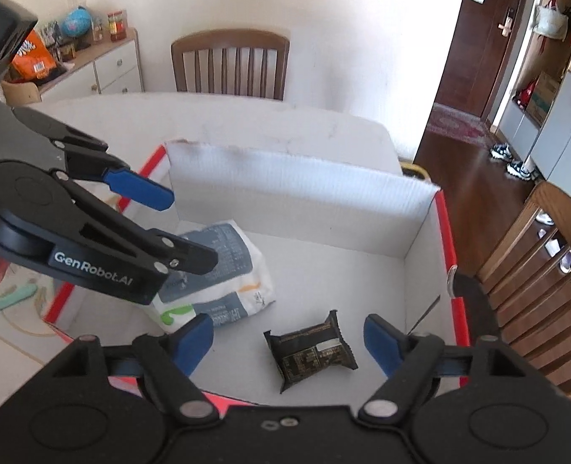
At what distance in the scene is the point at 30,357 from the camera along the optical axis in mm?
229

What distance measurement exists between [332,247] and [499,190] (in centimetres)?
202.2

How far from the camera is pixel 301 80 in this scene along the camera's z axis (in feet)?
3.81

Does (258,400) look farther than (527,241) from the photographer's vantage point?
No

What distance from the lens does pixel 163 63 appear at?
3.792ft

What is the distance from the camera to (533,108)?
1716mm

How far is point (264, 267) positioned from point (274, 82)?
1035 millimetres

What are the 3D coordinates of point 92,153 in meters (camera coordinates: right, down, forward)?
(-0.115, -0.048, 0.158)

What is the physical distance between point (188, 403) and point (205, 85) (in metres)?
1.29

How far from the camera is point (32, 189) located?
9.2 cm

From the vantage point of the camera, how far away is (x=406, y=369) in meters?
0.07

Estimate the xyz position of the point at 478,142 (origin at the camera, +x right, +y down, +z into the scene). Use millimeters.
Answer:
(1570, -747, 2141)

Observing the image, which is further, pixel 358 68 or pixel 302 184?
pixel 358 68

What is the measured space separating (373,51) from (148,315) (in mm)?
1156

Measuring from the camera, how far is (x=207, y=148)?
0.29 metres

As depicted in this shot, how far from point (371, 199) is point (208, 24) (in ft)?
3.75

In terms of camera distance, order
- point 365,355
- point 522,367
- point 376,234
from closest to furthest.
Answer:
point 522,367
point 365,355
point 376,234

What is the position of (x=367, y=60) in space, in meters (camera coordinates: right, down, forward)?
(0.308, -0.659, 1.045)

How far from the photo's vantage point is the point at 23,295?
0.883ft

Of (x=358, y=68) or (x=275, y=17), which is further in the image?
(x=358, y=68)

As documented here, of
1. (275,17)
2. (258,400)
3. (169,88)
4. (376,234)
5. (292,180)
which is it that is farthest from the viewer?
(169,88)

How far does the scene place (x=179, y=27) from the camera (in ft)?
3.39

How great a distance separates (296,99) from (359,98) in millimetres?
258
